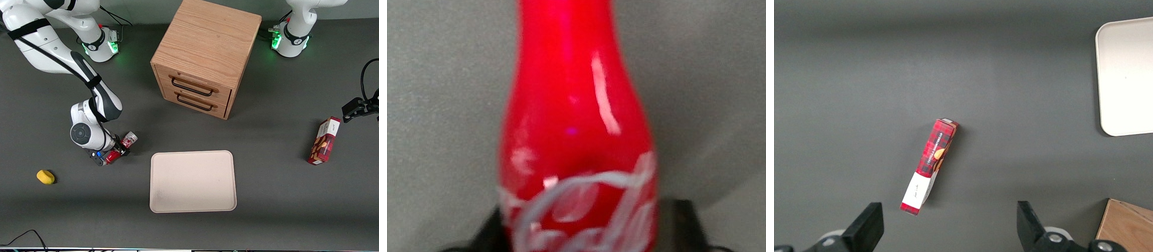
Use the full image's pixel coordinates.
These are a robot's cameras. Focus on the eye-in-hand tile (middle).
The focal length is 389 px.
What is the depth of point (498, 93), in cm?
14.5
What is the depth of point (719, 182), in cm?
16.2
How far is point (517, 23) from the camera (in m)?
0.14
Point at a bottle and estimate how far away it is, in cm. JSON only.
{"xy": [577, 145], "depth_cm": 11.0}
